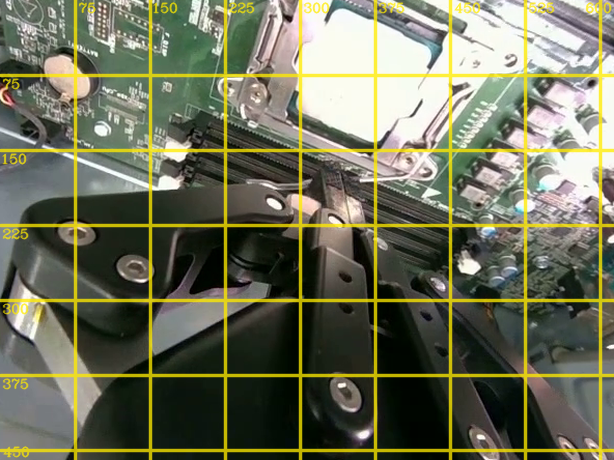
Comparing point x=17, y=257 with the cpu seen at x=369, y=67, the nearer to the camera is point x=17, y=257.
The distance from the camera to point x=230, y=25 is 0.153 m.
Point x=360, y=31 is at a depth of 0.142 m.
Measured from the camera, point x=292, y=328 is 0.081 m away.
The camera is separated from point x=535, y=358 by 0.203 m.
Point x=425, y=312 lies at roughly 0.095 m from the camera.
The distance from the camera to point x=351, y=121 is 0.165 m.
